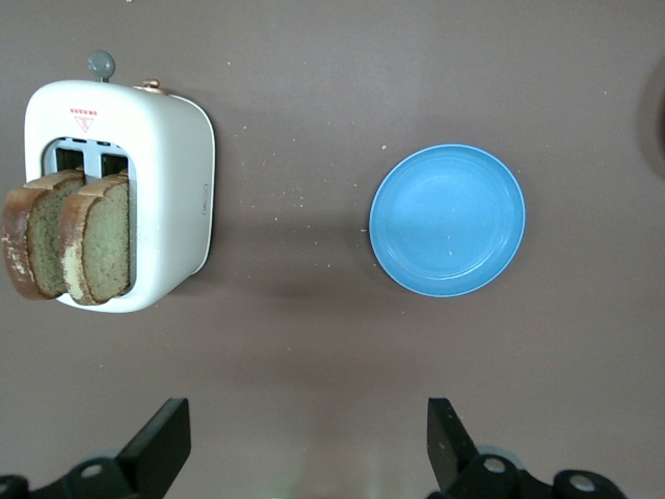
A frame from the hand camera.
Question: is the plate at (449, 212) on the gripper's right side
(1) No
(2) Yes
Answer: (2) Yes

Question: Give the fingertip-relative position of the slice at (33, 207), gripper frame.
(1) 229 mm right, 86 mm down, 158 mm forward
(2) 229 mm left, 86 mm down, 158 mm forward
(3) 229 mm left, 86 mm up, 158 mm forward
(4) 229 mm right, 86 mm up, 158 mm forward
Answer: (3) 229 mm left, 86 mm up, 158 mm forward

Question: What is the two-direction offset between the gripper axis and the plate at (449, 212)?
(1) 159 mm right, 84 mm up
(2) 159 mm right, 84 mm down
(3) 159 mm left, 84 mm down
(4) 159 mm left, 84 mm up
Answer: (1) 159 mm right, 84 mm up

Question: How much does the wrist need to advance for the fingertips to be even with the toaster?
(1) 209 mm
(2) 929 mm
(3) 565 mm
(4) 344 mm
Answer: (1) 209 mm

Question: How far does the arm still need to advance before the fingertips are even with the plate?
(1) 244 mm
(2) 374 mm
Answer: (2) 374 mm

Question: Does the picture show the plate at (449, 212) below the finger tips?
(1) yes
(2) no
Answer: (2) no

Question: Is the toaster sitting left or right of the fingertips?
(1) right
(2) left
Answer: (2) left

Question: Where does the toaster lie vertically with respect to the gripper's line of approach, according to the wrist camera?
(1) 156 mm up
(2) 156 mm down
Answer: (1) 156 mm up

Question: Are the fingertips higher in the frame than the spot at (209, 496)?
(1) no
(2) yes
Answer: (2) yes

